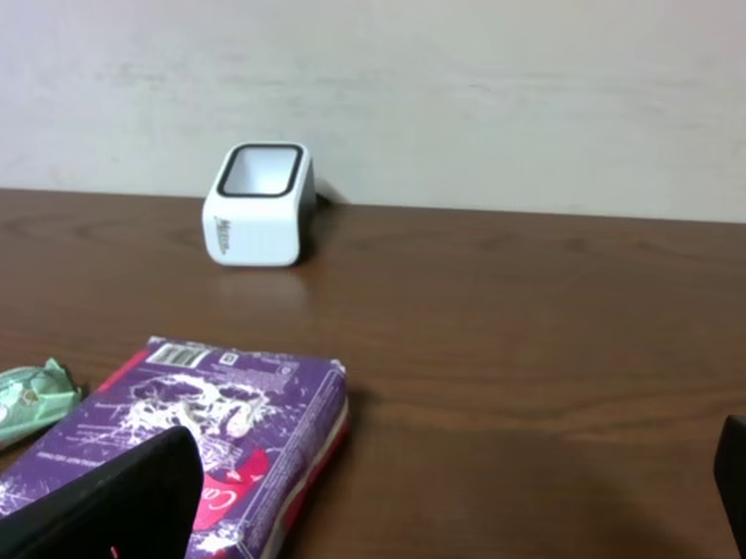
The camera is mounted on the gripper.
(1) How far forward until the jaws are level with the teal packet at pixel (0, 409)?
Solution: 15.8 cm
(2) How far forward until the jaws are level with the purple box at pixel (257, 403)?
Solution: 13.3 cm
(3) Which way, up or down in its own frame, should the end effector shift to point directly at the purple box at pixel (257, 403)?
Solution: down
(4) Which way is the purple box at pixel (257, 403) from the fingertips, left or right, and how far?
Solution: left: 9.5 cm
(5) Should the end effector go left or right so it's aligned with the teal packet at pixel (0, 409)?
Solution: left
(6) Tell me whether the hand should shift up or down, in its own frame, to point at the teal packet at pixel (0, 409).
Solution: down
